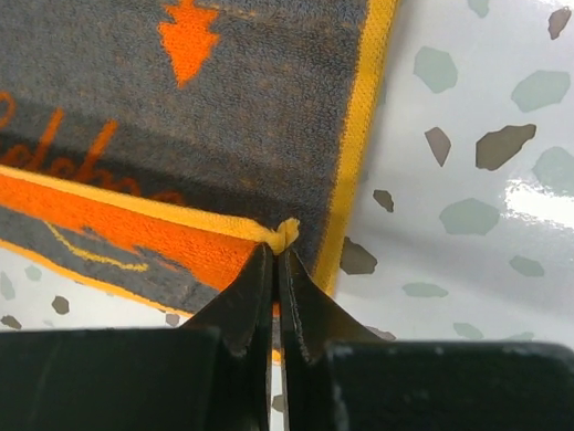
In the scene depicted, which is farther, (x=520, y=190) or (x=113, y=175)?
(x=113, y=175)

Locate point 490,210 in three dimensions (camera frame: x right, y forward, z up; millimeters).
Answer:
(71, 152, 2)

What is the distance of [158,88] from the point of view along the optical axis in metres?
0.172

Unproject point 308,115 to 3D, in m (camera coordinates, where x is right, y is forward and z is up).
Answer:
(0.007, 0.155, 0.036)

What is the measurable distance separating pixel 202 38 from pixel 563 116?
12.4 cm

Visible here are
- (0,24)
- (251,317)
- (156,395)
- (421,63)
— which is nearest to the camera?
(156,395)

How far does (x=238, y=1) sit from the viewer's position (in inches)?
5.83

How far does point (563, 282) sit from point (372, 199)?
0.073 meters

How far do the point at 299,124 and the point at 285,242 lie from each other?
44 mm

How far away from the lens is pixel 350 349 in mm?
33

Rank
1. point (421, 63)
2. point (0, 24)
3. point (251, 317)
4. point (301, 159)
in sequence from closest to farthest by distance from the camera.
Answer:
1. point (251, 317)
2. point (421, 63)
3. point (301, 159)
4. point (0, 24)

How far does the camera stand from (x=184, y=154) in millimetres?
178

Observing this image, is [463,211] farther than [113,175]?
No

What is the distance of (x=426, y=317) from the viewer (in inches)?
7.00

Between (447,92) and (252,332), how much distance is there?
0.106 meters

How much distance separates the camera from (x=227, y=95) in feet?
0.534

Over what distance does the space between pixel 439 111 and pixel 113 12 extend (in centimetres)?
12.9

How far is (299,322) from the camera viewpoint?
0.084 meters

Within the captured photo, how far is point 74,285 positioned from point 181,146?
0.415 ft

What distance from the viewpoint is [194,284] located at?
0.208 m

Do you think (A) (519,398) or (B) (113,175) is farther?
(B) (113,175)

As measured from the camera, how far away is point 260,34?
5.90 inches

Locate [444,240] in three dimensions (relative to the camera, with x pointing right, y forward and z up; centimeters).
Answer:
(5.8, 16.2, -0.9)
